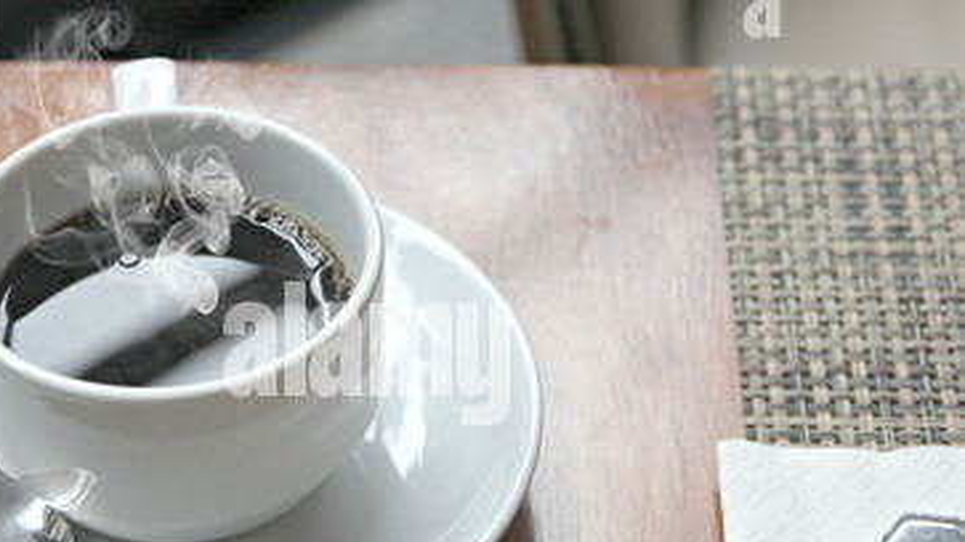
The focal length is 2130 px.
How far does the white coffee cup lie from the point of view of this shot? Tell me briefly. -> Close to 0.40 meters.
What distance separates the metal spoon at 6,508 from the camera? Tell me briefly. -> Estimated at 0.44 meters.
